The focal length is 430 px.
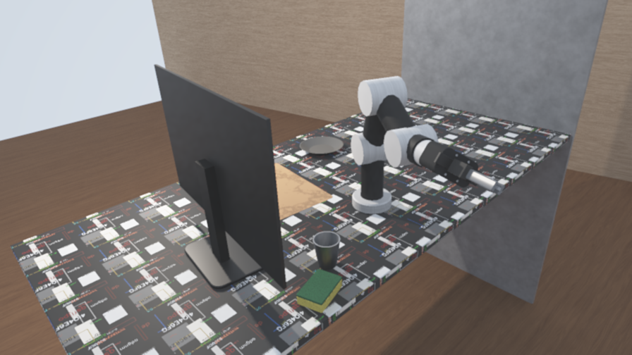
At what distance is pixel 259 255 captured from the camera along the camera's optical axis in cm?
93.8

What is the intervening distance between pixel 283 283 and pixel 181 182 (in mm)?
570

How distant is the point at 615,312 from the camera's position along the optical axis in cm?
212.4

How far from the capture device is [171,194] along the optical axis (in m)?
1.48

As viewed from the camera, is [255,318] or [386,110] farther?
[386,110]

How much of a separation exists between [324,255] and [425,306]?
1367 mm

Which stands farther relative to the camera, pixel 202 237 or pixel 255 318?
pixel 202 237

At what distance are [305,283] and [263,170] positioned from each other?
0.34 m

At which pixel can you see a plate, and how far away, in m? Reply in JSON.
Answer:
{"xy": [321, 145], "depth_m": 1.785}

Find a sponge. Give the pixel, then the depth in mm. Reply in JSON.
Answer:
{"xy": [319, 290], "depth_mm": 975}

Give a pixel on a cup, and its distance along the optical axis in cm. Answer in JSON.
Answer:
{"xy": [326, 253], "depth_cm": 105.0}

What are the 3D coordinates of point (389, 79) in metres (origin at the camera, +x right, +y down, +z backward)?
(0.189, -0.253, -1.118)

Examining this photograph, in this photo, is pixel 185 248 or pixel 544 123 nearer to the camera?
pixel 185 248

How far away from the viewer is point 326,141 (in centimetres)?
179.9

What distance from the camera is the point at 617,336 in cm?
199.4

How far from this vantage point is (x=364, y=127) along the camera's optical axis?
3.970 ft

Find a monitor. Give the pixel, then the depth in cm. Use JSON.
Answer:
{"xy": [225, 180], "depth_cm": 97.3}

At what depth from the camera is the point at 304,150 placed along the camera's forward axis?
1.70 m

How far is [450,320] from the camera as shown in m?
2.13

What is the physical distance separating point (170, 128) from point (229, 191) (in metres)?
0.36

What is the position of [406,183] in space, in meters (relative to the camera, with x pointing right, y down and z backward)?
(0.308, 0.020, -1.468)
